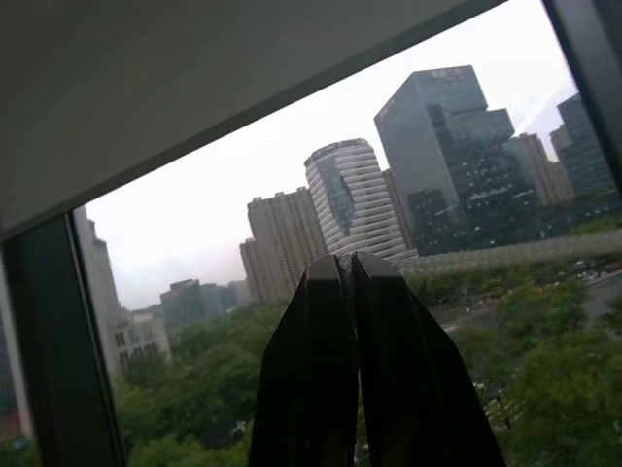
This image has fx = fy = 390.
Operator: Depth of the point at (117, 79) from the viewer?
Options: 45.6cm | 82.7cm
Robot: 82.7cm
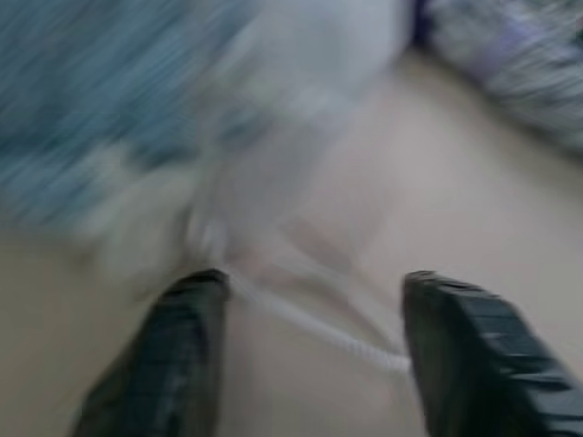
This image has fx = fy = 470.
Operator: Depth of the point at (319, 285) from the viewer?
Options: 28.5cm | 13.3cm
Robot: 13.3cm
